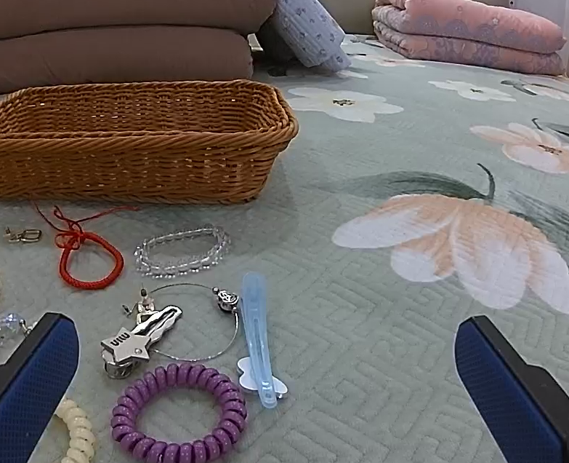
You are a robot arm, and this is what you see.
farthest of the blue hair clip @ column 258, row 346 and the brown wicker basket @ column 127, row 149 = brown wicker basket
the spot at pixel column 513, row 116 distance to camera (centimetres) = 67
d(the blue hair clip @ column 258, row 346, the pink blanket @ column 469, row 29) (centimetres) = 134
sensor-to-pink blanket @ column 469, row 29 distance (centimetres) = 120
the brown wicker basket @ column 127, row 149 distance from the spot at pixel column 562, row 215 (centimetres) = 37
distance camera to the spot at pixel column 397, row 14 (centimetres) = 132
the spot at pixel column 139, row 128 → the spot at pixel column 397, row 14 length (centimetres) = 119
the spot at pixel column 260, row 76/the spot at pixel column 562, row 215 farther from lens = spot at pixel column 260, row 76
